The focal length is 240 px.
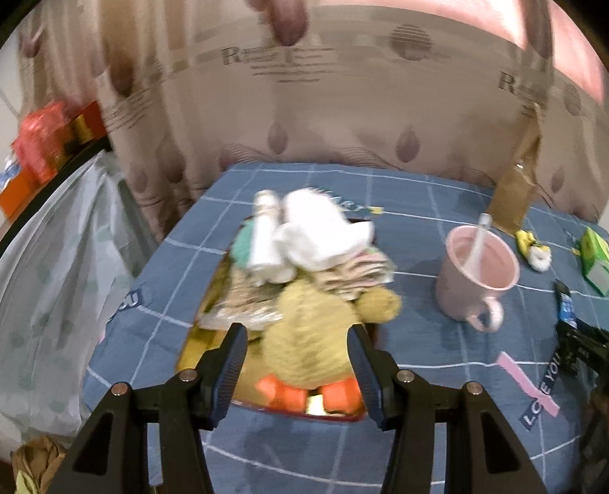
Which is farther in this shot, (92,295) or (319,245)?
(92,295)

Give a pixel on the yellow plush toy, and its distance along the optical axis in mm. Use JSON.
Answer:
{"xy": [309, 342], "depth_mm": 165}

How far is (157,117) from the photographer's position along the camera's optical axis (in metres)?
0.493

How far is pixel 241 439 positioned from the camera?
0.556ft

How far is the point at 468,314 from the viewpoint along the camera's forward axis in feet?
0.727

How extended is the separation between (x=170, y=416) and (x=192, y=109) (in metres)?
0.582

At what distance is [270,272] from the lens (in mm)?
210

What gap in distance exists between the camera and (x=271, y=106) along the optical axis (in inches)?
17.85

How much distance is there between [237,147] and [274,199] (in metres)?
0.406

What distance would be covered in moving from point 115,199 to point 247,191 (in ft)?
1.443

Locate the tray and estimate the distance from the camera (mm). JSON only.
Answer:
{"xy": [206, 307], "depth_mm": 227}

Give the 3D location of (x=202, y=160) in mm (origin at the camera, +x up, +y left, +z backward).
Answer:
(224, 256, -550)

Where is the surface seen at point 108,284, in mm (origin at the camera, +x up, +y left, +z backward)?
(-99, 568, -528)

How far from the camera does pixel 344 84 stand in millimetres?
389

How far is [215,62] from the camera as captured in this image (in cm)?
38.2

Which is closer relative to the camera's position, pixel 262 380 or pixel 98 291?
pixel 262 380

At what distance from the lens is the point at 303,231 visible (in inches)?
7.72

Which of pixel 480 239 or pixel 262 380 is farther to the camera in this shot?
pixel 480 239

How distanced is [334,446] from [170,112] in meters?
0.639
